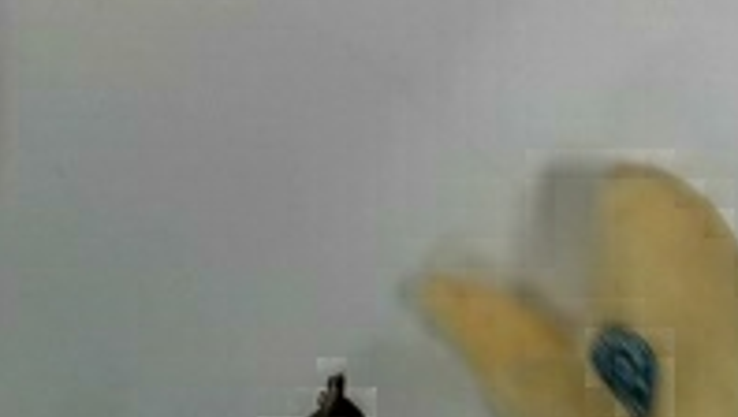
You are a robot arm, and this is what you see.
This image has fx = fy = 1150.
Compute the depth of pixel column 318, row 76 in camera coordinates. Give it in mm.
250 millimeters
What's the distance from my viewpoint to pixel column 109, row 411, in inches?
10 inches
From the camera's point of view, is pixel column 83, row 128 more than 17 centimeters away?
Yes
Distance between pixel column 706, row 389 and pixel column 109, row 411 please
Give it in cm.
13 centimeters
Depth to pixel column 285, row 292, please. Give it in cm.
25 centimeters
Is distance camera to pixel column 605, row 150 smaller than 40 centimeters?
Yes
